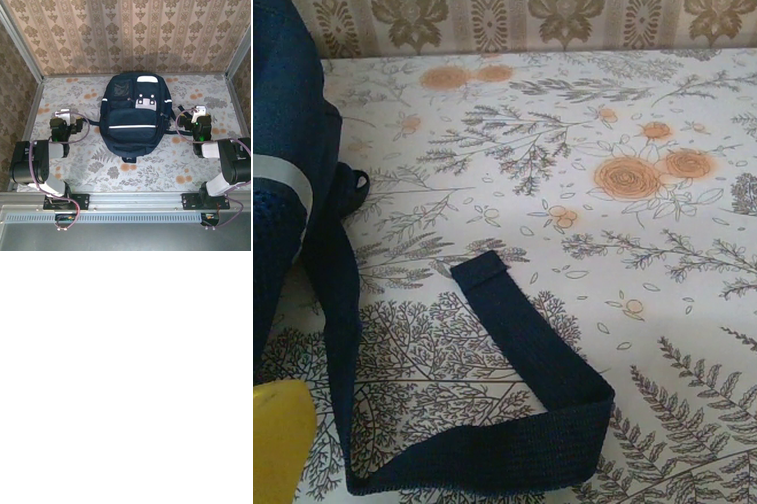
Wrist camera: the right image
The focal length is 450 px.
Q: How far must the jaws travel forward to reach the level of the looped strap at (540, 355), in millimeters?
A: approx. 81 millimeters
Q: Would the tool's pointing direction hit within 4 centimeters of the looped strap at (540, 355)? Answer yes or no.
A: no
